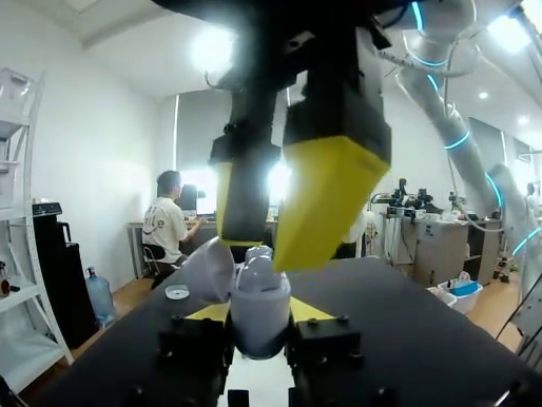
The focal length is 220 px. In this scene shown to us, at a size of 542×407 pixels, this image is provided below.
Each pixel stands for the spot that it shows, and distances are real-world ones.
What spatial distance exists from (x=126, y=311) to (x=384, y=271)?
1.956m

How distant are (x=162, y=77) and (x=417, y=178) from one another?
368.4 cm

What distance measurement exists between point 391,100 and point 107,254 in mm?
4104

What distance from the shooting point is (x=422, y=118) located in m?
2.589

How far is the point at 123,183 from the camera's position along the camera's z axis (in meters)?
2.091

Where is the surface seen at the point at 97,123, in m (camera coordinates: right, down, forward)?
(-1.717, -0.834, 1.617)

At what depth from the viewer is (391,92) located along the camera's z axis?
104.72 inches

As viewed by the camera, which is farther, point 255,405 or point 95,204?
point 95,204

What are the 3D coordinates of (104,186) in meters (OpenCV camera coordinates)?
(-1.676, -0.201, 1.791)

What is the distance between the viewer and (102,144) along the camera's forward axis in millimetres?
1728

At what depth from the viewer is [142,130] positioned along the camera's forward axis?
2422mm

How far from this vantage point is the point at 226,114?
9.128ft

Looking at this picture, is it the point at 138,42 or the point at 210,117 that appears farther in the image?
the point at 210,117

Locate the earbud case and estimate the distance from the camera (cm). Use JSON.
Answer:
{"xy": [262, 306], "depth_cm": 7.3}

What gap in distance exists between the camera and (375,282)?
0.511 meters

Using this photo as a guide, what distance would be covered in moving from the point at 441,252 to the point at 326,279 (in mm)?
1510

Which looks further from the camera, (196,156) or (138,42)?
(196,156)

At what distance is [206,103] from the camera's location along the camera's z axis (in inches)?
109.86
